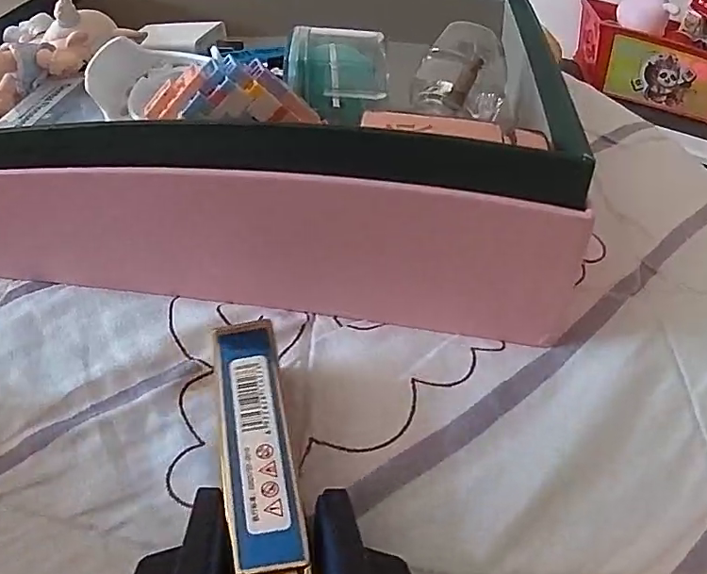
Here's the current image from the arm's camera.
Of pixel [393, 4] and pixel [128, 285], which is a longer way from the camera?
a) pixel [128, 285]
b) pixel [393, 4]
b)

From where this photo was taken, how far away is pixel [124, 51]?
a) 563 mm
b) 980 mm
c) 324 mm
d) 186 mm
d)

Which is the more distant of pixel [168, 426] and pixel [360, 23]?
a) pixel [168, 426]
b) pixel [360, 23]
b)

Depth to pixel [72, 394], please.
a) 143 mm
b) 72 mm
a)

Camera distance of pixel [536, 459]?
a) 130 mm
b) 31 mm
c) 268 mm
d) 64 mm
a)

